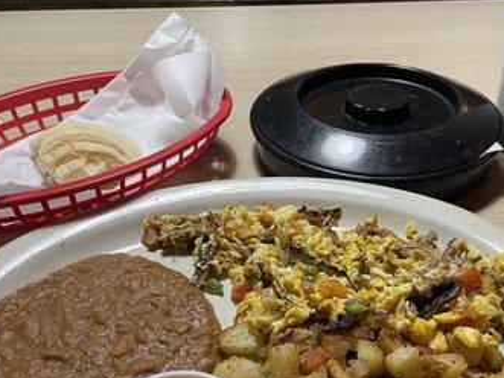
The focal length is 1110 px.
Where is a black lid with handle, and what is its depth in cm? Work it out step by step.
Position in the image: (375, 125)
Edge pixels: (250, 119), (503, 128)
Apparent size = √((503 − 250)² + (128 − 119)²) = 253 px
True size ≈ 16.3 cm
Distance from the camera = focal length × true size / apparent size = 1110 × 16.3 / 253 = 71.5 cm
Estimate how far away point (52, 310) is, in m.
0.599
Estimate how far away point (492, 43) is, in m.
0.952
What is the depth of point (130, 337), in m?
0.586
